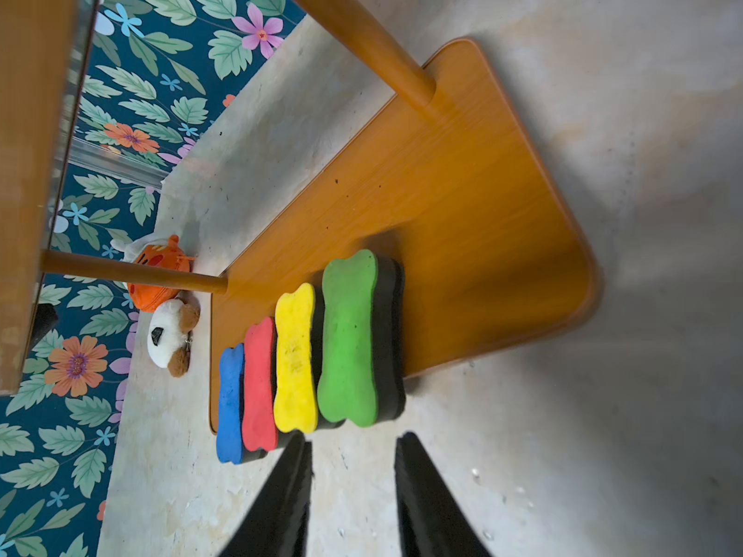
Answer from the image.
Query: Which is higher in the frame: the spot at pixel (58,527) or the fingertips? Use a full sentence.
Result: The fingertips are higher in the frame.
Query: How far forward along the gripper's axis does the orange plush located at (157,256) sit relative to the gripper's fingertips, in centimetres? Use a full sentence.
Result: The forward offset of the orange plush located at (157,256) from the gripper's fingertips along the approach axis is 29.8 centimetres.
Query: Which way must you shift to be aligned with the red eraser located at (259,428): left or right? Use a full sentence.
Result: To line up with the red eraser located at (259,428), the gripper must shift left.
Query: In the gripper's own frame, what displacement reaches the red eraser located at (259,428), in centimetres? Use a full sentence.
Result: You'd move 5.0 centimetres to the left, 7.0 centimetres down and 6.2 centimetres forward.
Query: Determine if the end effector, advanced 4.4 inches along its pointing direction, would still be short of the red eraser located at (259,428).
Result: No.
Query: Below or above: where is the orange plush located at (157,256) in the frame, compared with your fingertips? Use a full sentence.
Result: The orange plush located at (157,256) appears above the fingertips in the frame.
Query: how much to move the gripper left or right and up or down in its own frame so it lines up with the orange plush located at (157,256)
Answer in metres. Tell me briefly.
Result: Move 0.239 metres to the left and 0.073 metres down.
